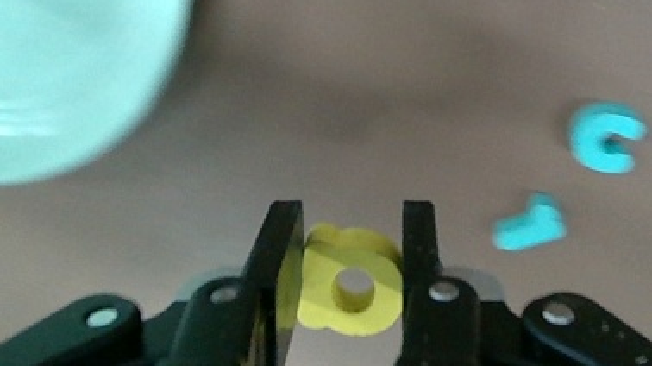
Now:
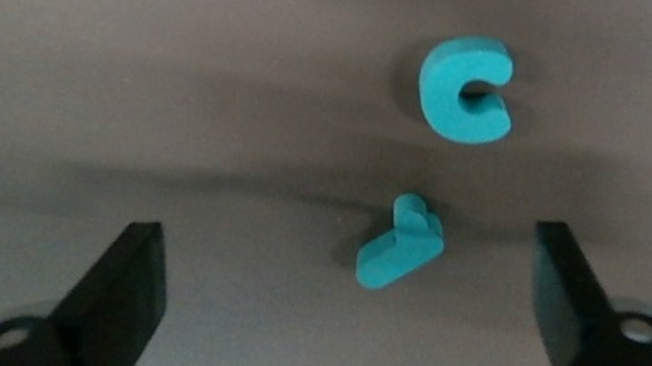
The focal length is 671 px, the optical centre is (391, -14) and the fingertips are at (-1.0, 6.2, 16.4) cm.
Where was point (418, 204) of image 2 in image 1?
[547, 202]
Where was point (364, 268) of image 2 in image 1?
[499, 235]
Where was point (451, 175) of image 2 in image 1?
[580, 189]
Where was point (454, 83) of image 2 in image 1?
[599, 132]
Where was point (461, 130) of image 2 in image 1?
[596, 162]
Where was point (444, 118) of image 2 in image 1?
[588, 153]
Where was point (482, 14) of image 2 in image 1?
[628, 91]
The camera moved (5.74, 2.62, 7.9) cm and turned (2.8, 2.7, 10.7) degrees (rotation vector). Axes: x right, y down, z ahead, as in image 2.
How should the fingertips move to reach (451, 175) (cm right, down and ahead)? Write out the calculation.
Match in image 1: (580, 189)
Lens distortion: small
With the camera's turn undone = (580, 189) rotated by (-2.8, -2.7, -10.7) degrees = (586, 186)
Shift in x = 586 - 451 = 135 px
Pixels from centre = 586 - 391 = 195 px
Depth = (focal length * move right - pixels from centre * move ahead) / shift = (671 * 5.74 - 195 * 7.9) / 135 = (3851.54 - 1540.5) / 135 = 2311.04 / 135 = 17.1 cm
Right of the camera = (x - centre x) * depth / focal length = (451 - 391) * 17.1 / 671 = 1.5 cm
Down from the camera = (y - centre y) * depth / focal length = (175 - (-14)) * 17.1 / 671 = 4.8 cm
Offset = (right, down, depth) - fingertips = (1.5, 4.8, 17.1) - (-1.0, 6.2, 16.4) = (2.5, -1.4, 0.7) cm
Between the fingers? maybe
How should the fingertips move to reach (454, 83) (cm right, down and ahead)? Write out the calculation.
Match in image 1: (599, 132)
Lens distortion: small
With the camera's turn undone = (599, 132) rotated by (-2.8, -2.7, -10.7) degrees = (593, 126)
Shift in x = 593 - 454 = 139 px
Pixels from centre = 593 - 391 = 202 px
Depth = (focal length * move right - pixels from centre * move ahead) / shift = (671 * 5.74 - 202 * 7.9) / 139 = (3851.54 - 1595.8) / 139 = 2255.74 / 139 = 16.2 cm
Right of the camera = (x - centre x) * depth / focal length = (454 - 391) * 16.2 / 671 = 1.5 cm
Down from the camera = (y - centre y) * depth / focal length = (83 - (-14)) * 16.2 / 671 = 2.3 cm
Offset = (right, down, depth) - fingertips = (1.5, 2.3, 16.2) - (-1.0, 6.2, 16.4) = (2.5, -3.9, -0.2) cm
Between the fingers? no
